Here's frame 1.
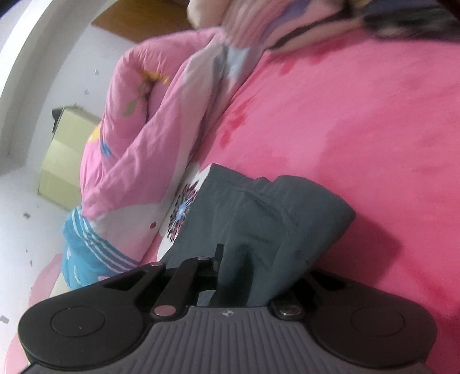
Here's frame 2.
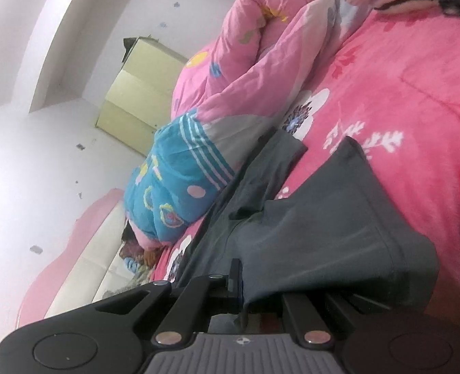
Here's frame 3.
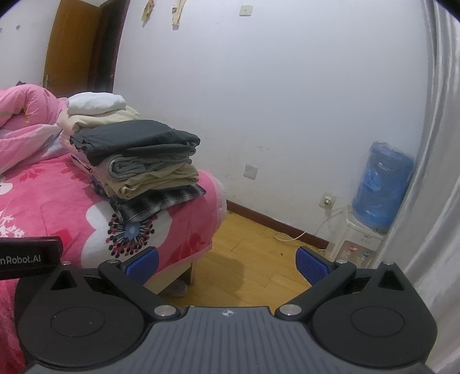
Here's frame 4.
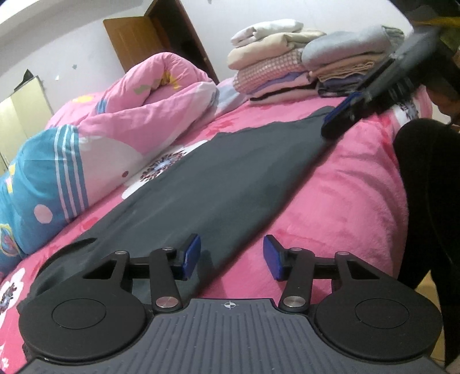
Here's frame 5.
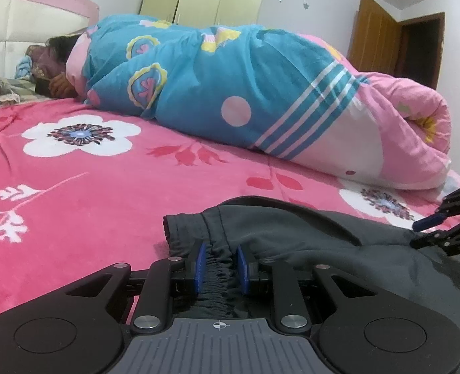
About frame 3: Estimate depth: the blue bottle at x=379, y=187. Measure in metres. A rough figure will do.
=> 0.75 m
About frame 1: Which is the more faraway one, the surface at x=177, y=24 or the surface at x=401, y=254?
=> the surface at x=177, y=24
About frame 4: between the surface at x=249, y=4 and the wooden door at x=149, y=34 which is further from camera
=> the wooden door at x=149, y=34
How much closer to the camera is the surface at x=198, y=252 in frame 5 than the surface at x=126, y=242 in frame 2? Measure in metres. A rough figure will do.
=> 1.29 m
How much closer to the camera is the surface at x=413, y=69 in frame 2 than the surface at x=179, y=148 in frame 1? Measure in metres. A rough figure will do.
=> 0.18 m
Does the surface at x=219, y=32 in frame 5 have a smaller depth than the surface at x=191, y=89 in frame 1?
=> nope
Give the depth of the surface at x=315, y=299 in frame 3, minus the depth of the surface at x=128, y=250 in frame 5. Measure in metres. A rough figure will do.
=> -0.11 m
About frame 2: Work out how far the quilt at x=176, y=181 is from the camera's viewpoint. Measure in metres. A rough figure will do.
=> 0.79 m
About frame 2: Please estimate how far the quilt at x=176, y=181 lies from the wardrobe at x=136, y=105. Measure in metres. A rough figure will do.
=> 1.79 m
